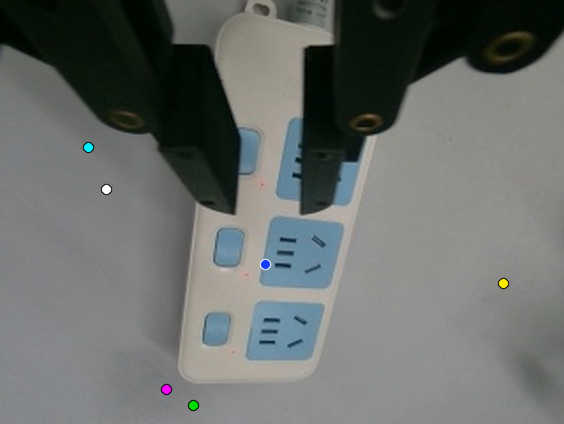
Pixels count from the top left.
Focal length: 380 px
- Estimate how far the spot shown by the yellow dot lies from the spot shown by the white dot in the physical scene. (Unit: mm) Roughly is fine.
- 242 mm
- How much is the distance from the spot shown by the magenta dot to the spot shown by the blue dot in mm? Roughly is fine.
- 108 mm
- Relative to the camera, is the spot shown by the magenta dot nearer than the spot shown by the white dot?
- no
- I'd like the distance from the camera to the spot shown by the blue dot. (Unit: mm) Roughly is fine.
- 170 mm
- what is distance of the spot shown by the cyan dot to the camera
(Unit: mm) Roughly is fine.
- 167 mm
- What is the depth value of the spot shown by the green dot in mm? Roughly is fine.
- 228 mm
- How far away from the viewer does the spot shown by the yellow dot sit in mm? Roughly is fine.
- 245 mm
